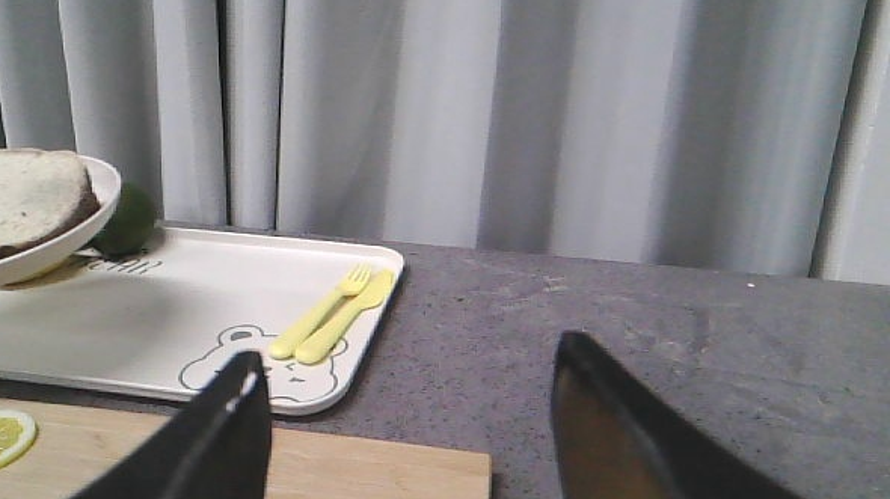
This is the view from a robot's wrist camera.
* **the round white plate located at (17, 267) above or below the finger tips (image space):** above
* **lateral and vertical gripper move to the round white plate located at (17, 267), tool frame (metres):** left: 0.252 / down: 0.141
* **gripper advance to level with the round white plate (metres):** 0.332
